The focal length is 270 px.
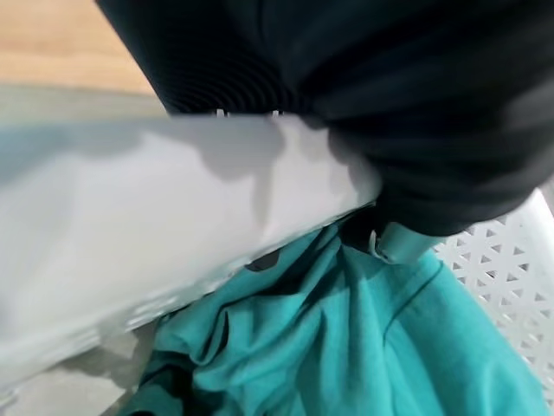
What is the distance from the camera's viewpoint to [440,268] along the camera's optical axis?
118mm

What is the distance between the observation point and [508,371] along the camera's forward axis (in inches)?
4.14

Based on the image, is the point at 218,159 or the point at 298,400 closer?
the point at 218,159

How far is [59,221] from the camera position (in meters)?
0.041

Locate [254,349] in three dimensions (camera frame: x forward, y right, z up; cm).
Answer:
(10.3, -1.1, -4.8)

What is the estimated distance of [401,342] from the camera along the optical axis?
0.114 metres

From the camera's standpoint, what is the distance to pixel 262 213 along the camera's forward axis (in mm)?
62

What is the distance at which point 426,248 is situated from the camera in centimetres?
8.4

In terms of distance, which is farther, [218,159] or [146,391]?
[146,391]

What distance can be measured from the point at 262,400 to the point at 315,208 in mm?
84

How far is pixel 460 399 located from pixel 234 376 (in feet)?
0.285

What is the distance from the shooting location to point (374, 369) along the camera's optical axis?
4.04 inches

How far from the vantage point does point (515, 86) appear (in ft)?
0.137

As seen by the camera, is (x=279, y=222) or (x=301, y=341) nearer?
(x=279, y=222)

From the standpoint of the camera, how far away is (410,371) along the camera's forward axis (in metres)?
0.110

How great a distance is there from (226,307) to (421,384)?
0.084 metres

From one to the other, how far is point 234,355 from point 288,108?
0.090 metres

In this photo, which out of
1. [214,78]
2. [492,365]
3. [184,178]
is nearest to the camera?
[184,178]

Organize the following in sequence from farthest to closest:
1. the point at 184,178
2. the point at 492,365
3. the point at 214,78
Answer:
the point at 492,365
the point at 214,78
the point at 184,178

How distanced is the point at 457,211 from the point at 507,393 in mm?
89

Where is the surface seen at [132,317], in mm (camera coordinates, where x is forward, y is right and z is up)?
(71, -40, -25)

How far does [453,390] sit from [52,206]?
0.137 meters

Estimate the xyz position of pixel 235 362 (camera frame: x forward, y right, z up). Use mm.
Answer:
(103, -18, -53)
